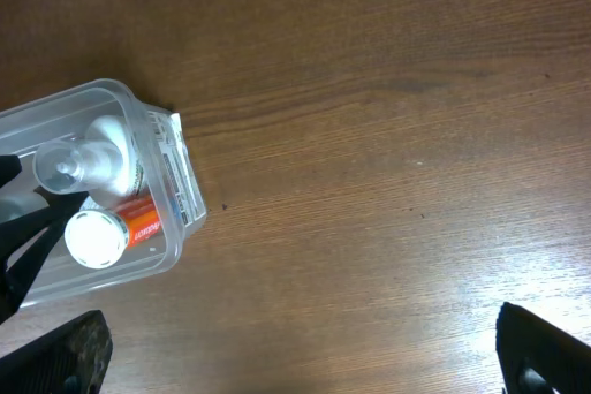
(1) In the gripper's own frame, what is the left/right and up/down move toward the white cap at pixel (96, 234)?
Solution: left by 10.8 centimeters; down by 3.5 centimeters
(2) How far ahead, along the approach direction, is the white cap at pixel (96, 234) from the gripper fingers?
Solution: about 10.7 centimeters
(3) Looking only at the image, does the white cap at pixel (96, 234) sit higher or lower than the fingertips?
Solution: higher
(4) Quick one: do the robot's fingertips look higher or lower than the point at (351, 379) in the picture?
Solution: higher
